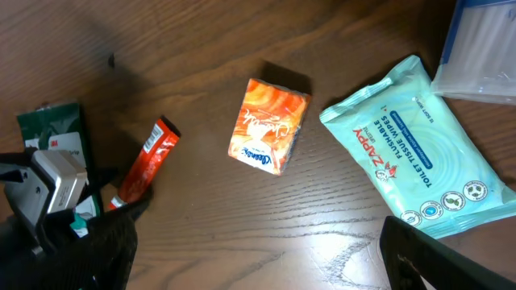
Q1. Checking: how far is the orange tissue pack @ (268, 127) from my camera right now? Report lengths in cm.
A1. 22.1

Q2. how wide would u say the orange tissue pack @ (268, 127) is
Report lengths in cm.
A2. 5.3

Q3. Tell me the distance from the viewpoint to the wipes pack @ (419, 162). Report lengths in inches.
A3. 7.5

